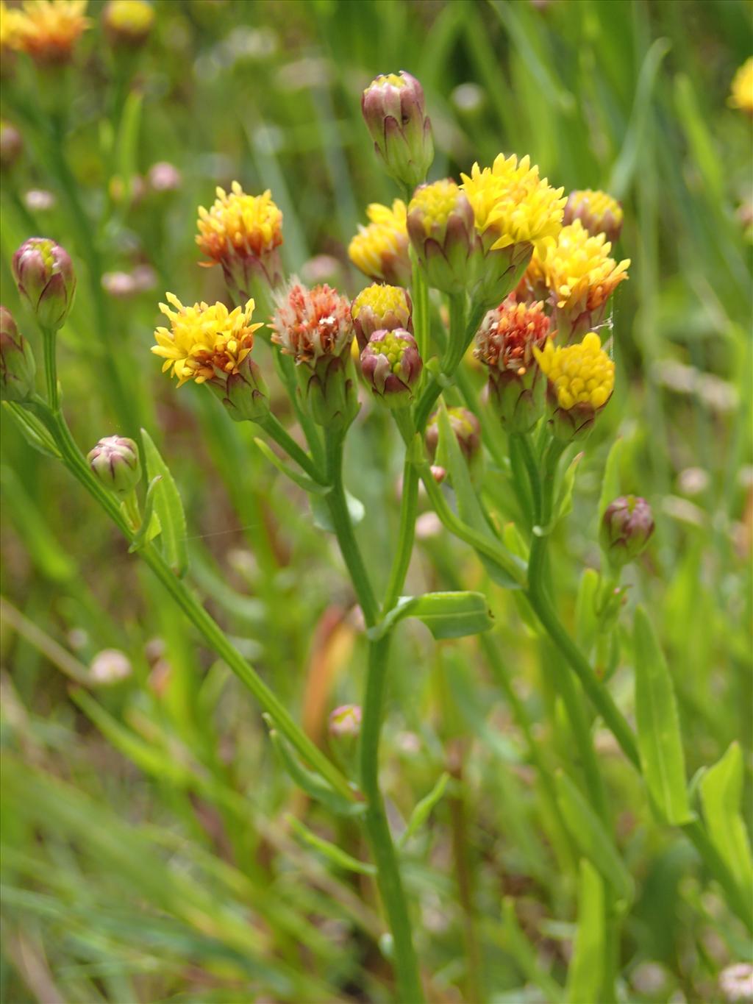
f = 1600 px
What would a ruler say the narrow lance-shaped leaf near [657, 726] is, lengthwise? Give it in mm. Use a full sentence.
Lengthwise, the narrow lance-shaped leaf near [657, 726] comes in at around 20 millimetres.

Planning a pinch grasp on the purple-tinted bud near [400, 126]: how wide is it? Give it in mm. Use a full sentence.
The span of the purple-tinted bud near [400, 126] from edge to edge is 5 millimetres.

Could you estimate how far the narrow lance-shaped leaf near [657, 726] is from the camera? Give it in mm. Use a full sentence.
The narrow lance-shaped leaf near [657, 726] sits 144 millimetres from the camera.

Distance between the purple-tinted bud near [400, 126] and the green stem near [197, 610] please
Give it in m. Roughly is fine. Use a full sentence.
The distance from the purple-tinted bud near [400, 126] to the green stem near [197, 610] is 0.05 metres.

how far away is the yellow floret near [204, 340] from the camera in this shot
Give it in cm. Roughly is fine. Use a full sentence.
The yellow floret near [204, 340] is at a depth of 13 centimetres.

